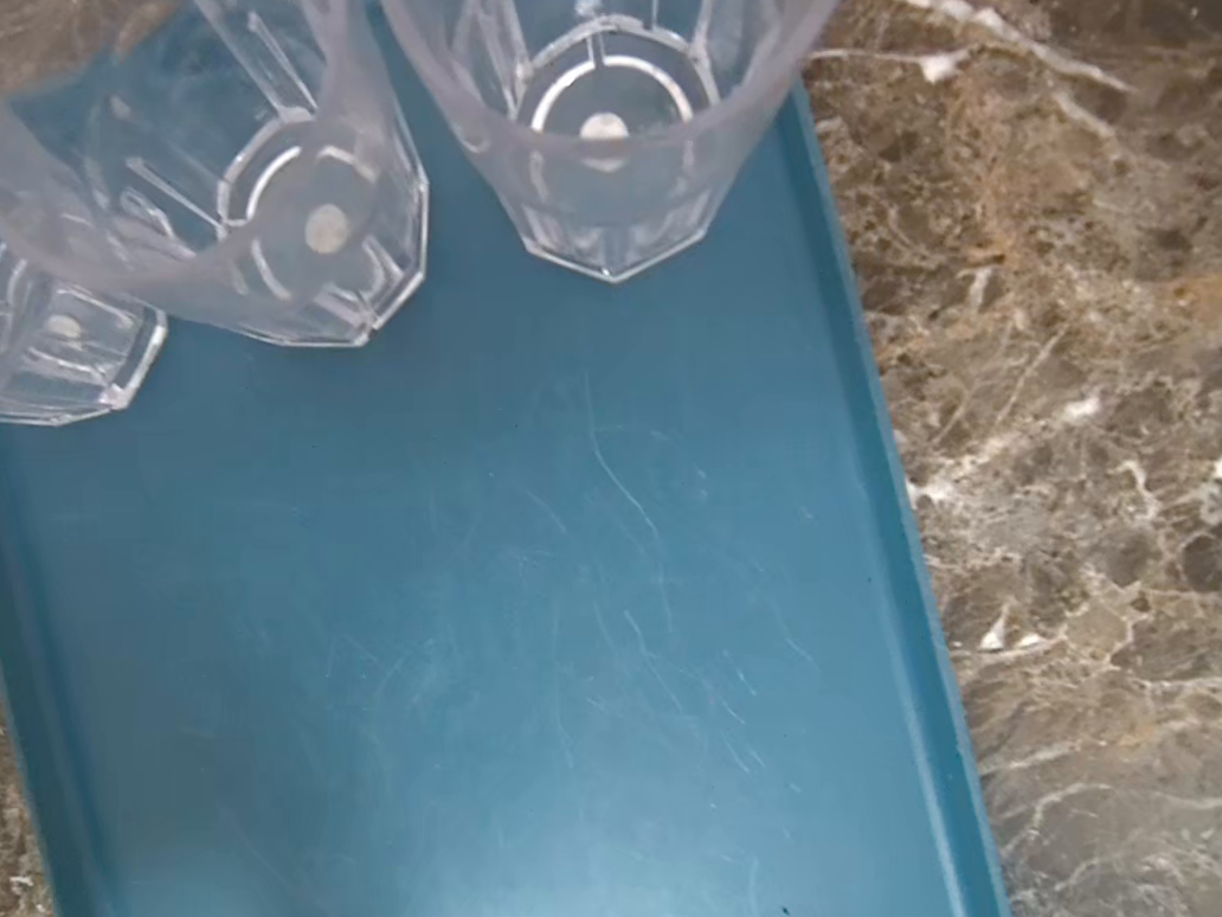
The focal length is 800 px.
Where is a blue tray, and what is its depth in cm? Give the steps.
Position in the image: (474, 673)
Opposite edges: (36, 822), (932, 600)
Size in the image = √((932 - 36)² + (822 - 600)²) = 923 px
Physical size ≈ 27.3 cm
Distance from the camera = focal length × physical size / size in the image = 800 × 27.3 / 923 = 23.7 cm
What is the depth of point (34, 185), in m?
0.166
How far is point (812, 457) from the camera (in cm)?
21.8
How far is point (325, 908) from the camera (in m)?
0.244
